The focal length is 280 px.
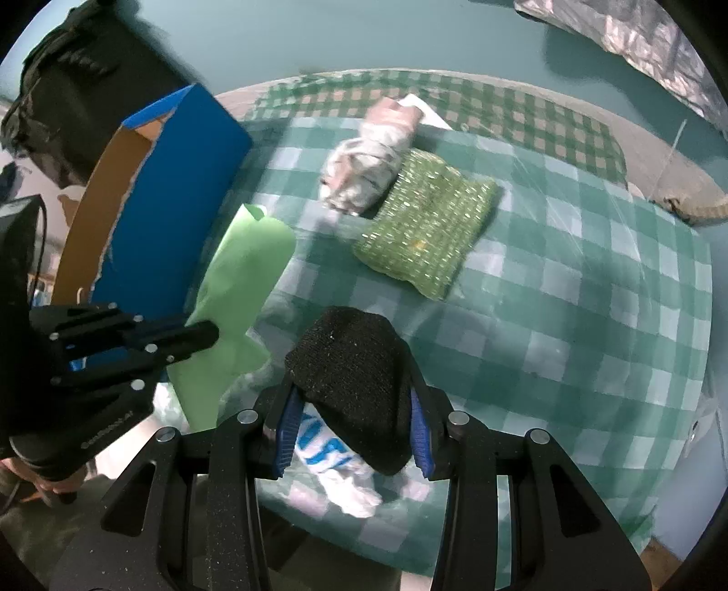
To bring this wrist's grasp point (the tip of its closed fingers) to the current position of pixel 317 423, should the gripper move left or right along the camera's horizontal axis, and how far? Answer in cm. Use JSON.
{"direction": "left", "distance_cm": 2.2}

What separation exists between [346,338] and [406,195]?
0.14 meters

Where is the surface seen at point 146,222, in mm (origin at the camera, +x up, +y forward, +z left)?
(65, 197, 185)

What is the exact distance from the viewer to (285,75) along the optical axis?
28.70 inches

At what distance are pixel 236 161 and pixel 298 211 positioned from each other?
120 mm

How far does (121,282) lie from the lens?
185 millimetres

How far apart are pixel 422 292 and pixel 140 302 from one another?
250 millimetres

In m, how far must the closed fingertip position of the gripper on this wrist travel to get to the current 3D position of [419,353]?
0.08

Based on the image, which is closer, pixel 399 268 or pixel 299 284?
pixel 399 268

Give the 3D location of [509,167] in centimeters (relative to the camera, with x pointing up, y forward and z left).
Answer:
(11.1, 20.0, -13.8)

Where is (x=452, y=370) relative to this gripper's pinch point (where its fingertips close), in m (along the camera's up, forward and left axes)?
(-0.018, 0.056, -0.070)

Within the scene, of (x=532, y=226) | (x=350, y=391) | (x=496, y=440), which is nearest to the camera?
(x=496, y=440)

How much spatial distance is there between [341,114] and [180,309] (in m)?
0.72

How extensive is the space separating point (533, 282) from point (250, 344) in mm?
211

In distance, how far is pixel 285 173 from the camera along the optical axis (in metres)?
0.26

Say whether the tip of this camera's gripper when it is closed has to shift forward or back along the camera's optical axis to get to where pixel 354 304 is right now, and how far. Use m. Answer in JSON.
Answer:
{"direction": "forward", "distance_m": 0.086}

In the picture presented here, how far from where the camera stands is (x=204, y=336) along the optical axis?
152mm

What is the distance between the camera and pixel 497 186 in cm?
20.1

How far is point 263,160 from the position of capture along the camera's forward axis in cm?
27.9

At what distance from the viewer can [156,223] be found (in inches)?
8.21

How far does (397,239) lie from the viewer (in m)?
0.20

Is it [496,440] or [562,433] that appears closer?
[496,440]

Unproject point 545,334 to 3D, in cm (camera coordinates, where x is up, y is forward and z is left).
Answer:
(-2.9, 16.9, -14.1)

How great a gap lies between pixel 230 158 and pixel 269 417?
0.30 meters

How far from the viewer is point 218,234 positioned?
27.4 centimetres

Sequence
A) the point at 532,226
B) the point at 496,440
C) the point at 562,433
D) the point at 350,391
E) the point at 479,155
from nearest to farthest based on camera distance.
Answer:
1. the point at 496,440
2. the point at 350,391
3. the point at 562,433
4. the point at 532,226
5. the point at 479,155
